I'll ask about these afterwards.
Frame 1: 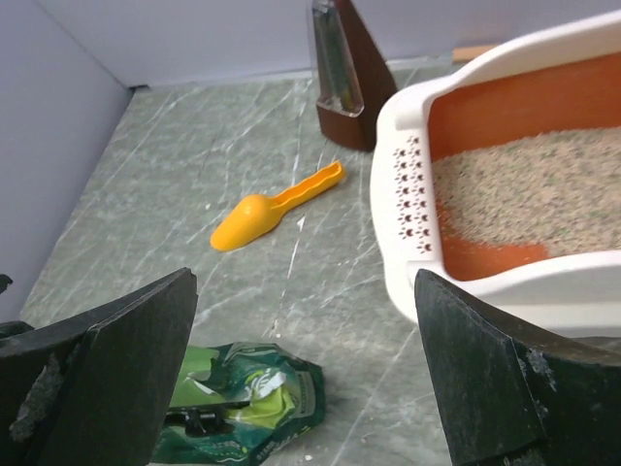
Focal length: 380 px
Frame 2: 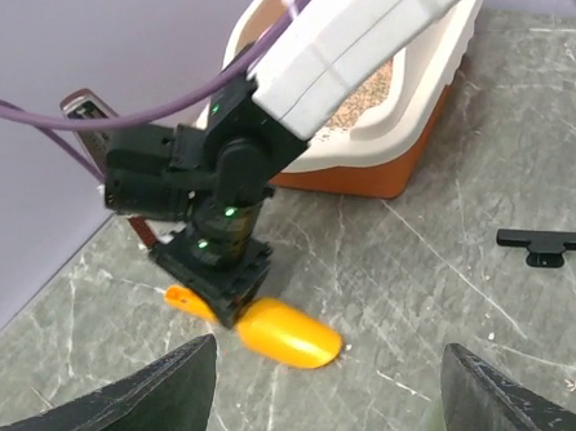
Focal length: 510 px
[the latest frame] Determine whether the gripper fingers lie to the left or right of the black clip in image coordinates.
Left.
